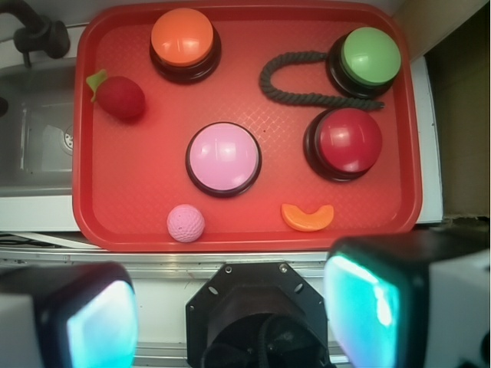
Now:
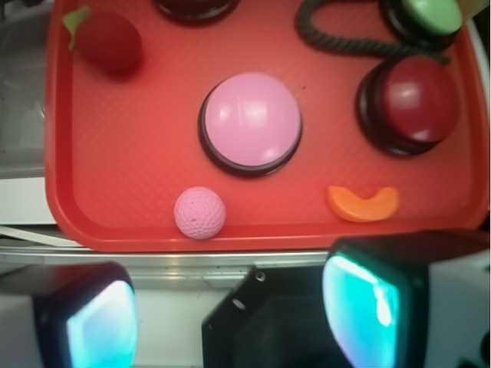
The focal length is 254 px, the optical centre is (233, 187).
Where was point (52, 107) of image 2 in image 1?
[78, 143]
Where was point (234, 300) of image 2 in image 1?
[210, 288]
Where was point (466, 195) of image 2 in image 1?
[395, 211]
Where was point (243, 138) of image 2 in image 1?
[216, 170]
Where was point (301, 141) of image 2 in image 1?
[261, 171]
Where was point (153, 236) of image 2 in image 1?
[152, 240]
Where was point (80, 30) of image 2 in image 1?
[99, 88]
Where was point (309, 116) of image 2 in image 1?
[268, 152]
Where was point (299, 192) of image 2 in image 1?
[260, 208]
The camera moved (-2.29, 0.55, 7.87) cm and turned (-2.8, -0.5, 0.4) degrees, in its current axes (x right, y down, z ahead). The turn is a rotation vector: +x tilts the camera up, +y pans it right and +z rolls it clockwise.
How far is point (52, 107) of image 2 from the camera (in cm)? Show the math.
Match in image 1: (78, 143)
Lens distortion: too large to triangulate
Estimated depth ≈ 20.3 cm
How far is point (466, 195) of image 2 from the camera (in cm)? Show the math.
Match in image 1: (395, 211)
Lens distortion: too large to triangulate
Estimated depth ≈ 22.5 cm
